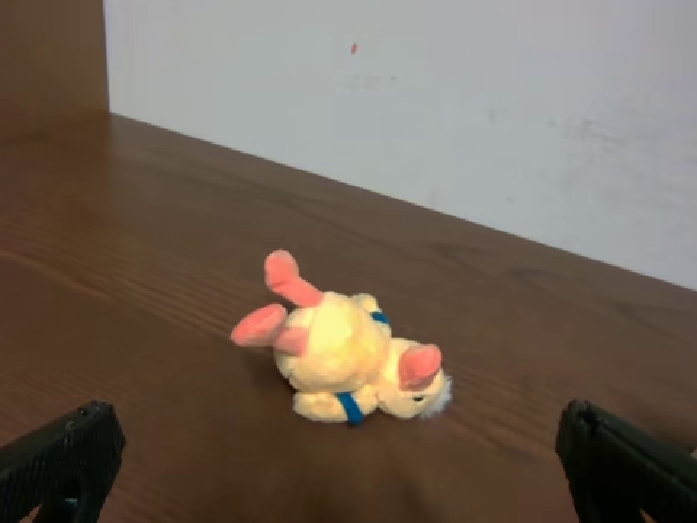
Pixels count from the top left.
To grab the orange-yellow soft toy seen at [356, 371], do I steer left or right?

right

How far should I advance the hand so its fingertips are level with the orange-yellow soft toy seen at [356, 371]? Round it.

15 centimeters

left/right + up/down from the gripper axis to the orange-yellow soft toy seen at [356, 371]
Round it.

right 1 centimeter; down 11 centimeters

